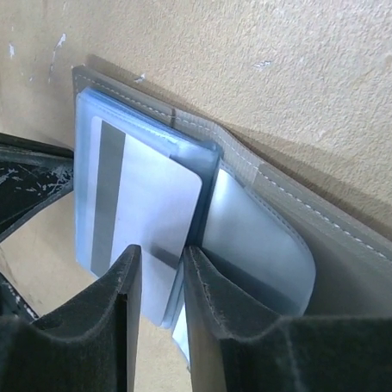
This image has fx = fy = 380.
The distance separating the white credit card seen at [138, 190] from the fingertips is 3cm.
